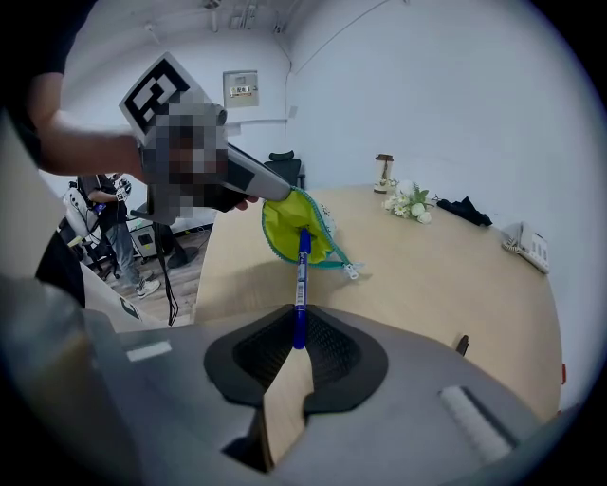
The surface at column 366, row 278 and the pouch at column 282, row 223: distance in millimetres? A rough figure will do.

157 millimetres

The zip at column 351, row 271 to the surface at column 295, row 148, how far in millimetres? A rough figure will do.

2317 millimetres

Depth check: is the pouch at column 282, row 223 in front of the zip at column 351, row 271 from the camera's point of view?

yes

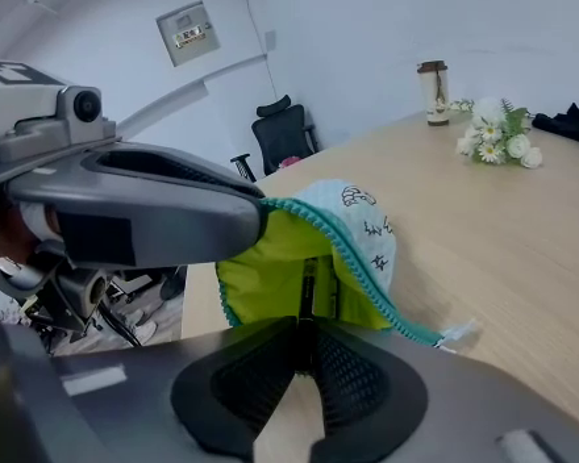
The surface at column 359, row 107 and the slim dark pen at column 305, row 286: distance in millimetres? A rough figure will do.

1357 millimetres

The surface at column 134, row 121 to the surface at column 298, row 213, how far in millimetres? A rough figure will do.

2525 millimetres

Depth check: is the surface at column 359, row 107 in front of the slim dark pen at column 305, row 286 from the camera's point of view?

no

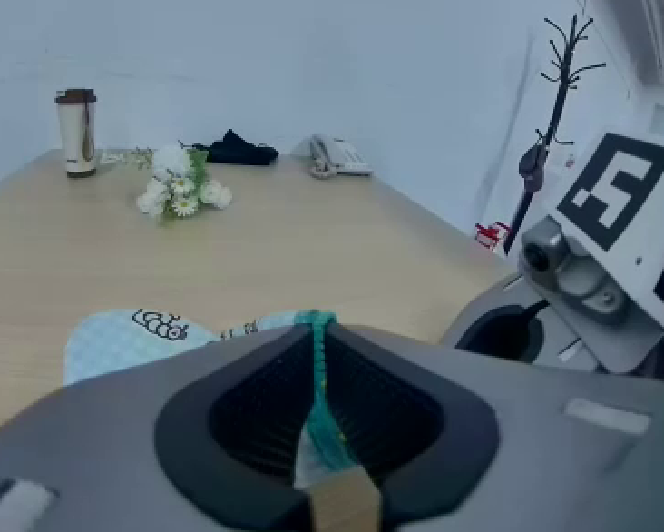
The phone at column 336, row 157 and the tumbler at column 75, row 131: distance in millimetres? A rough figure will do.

678 millimetres

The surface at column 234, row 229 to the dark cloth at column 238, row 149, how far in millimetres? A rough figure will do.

438 millimetres

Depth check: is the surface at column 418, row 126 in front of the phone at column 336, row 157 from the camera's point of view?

no

